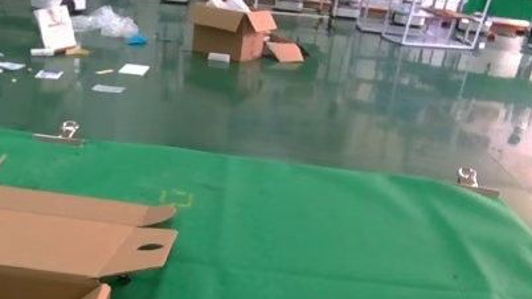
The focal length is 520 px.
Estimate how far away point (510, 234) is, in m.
0.607
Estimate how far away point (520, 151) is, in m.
3.110
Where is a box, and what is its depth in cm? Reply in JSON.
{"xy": [229, 32], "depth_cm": 411.9}
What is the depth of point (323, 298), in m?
0.478
